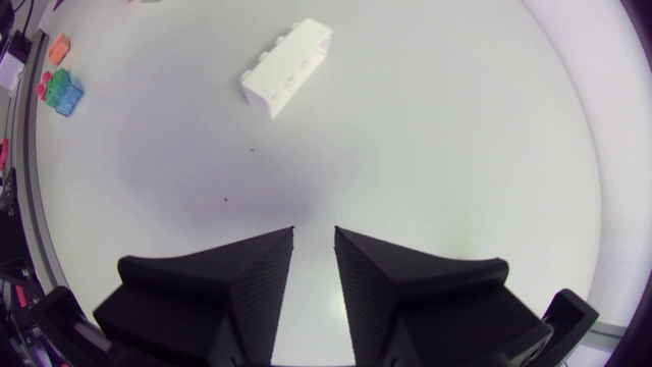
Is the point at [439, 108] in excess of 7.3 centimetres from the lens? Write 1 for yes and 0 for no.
1
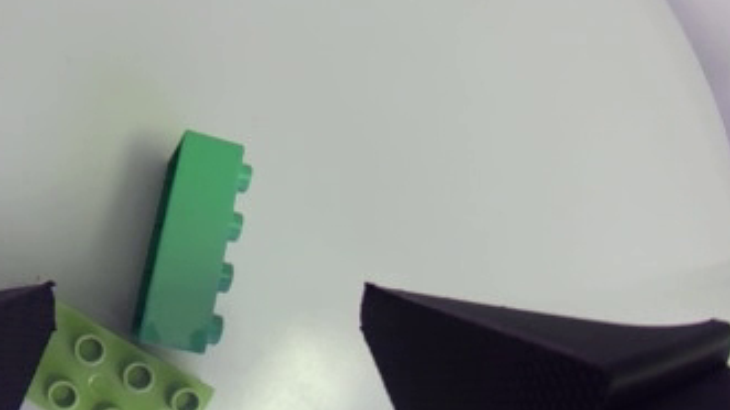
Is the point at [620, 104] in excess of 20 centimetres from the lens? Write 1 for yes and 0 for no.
1
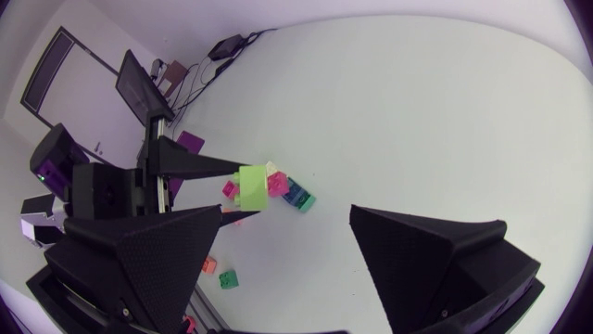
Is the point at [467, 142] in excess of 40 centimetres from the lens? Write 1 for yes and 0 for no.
0
